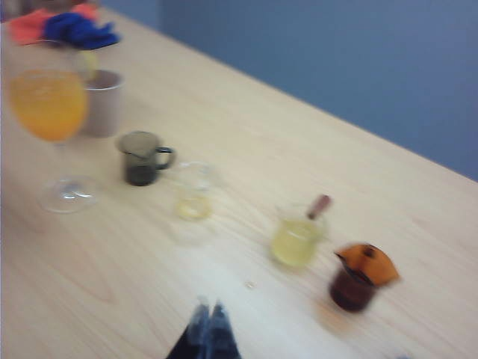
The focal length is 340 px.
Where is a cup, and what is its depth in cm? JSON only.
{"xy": [105, 87], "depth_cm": 57.4}
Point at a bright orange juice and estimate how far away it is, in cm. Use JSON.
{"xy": [47, 97], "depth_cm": 34.9}
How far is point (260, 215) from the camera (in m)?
0.493
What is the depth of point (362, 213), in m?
0.525
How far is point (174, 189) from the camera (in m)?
0.509
